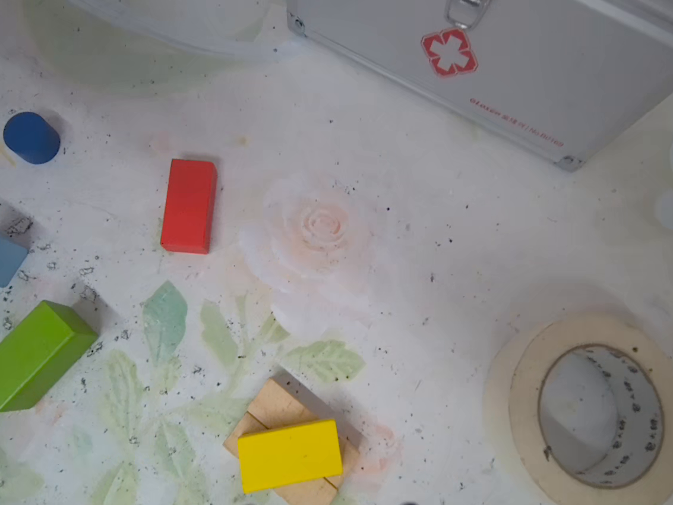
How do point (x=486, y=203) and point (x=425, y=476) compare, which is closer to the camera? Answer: Point (x=425, y=476)
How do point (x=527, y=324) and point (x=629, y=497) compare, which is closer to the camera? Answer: Point (x=629, y=497)
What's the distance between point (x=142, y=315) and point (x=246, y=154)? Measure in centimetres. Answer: 13.3 cm
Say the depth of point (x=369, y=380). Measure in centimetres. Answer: 27.1 cm
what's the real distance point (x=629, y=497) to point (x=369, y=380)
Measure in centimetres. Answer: 16.6 cm
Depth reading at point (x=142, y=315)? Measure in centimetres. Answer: 27.3 cm
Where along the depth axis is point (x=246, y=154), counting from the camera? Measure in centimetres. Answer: 31.1 cm
